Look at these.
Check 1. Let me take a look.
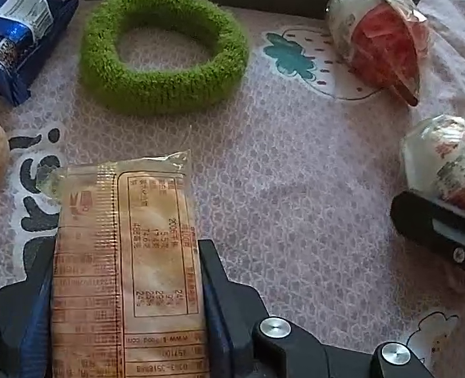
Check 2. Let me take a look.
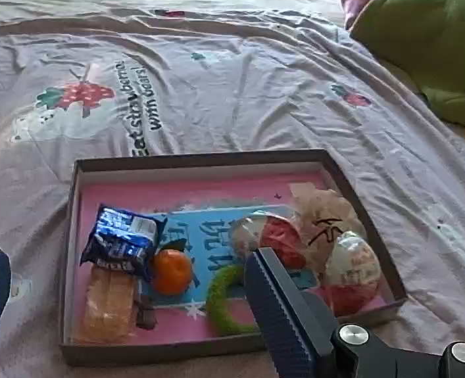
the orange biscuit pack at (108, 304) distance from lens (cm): 30
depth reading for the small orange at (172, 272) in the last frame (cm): 34
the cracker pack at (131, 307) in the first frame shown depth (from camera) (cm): 9
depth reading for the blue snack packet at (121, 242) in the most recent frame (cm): 32
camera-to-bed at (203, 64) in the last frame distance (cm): 68
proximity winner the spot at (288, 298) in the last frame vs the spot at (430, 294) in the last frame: spot at (288, 298) in the last frame
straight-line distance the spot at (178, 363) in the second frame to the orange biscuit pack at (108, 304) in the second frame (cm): 7
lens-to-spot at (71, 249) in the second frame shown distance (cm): 35
